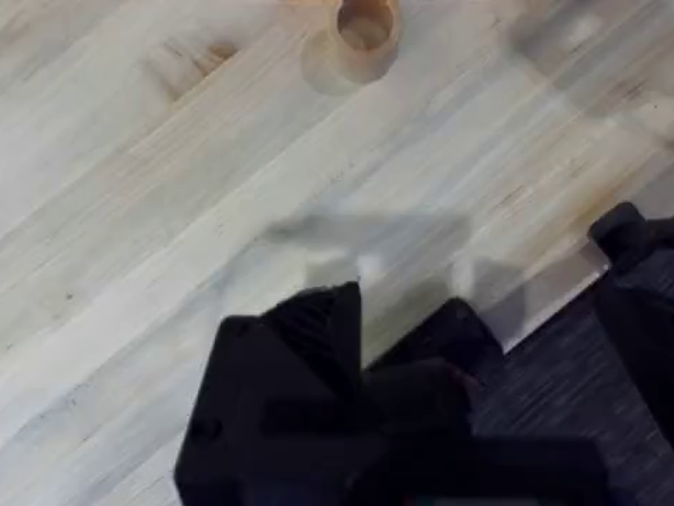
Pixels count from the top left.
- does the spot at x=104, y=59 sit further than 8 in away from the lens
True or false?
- True
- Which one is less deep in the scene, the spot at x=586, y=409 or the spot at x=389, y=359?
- Pretty sure it's the spot at x=389, y=359.
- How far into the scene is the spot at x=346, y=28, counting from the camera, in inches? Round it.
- Around 16 in.
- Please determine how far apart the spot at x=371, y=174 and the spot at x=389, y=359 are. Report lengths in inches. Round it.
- It comes to 6 in.
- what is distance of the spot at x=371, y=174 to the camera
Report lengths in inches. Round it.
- 18 in or so.
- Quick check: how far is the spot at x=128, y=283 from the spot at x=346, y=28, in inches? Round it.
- Somewhere around 11 in.
